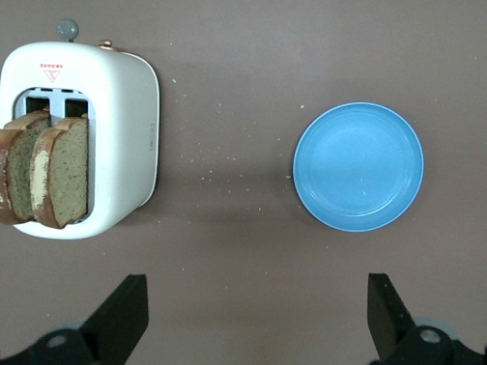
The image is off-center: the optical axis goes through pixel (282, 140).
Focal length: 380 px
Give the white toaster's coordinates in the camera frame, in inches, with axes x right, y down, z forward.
[-7.3, -0.1, 16.4]

